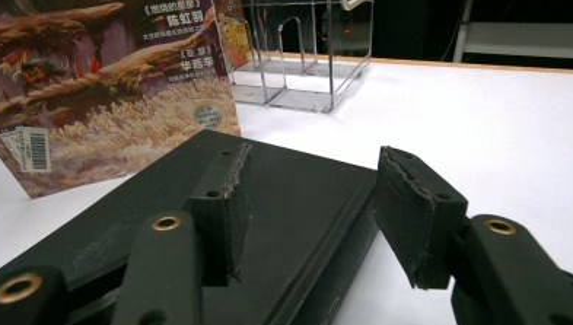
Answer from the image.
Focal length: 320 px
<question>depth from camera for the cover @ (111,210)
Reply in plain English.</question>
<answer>Depth: 18.8cm.</answer>
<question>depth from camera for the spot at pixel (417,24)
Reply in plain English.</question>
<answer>Depth: 145.7cm.</answer>
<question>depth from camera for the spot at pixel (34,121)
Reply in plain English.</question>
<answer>Depth: 24.6cm.</answer>
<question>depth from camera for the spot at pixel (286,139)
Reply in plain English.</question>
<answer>Depth: 29.9cm.</answer>
